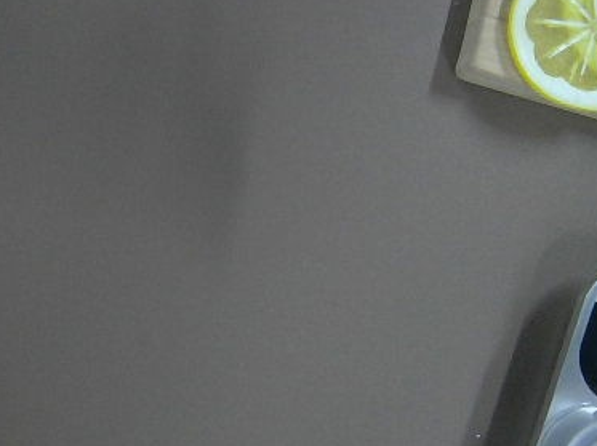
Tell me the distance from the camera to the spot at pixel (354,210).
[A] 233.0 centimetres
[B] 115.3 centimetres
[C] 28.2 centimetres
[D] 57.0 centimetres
C
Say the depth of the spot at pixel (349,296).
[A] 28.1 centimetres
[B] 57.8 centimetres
A
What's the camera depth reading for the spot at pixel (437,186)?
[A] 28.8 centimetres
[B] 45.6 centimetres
A
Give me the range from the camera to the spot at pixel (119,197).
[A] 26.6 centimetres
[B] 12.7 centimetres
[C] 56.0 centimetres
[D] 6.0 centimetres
A
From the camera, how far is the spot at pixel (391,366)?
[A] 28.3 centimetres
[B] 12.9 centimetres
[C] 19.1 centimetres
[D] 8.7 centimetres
A
